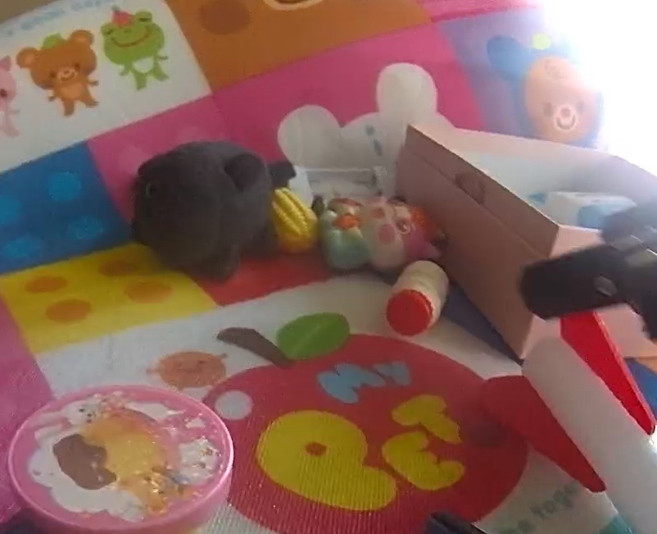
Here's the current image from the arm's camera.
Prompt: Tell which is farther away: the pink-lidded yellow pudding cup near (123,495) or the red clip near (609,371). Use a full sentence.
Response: Out of the pink-lidded yellow pudding cup near (123,495) and the red clip near (609,371), the one further from the camera is the red clip.

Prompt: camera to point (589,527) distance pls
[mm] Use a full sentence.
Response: The camera sees point (589,527) at a depth of 188 millimetres.

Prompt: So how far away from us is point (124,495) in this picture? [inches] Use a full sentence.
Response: From the viewpoint of this photo, point (124,495) is 4.9 inches away.

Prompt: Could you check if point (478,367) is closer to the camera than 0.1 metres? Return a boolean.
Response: False

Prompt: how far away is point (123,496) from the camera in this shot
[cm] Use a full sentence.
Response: The estimated depth of point (123,496) from the camera is 12.3 centimetres.

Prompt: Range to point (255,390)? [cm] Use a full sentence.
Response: From the viewpoint of this photo, point (255,390) is 24.0 centimetres away.

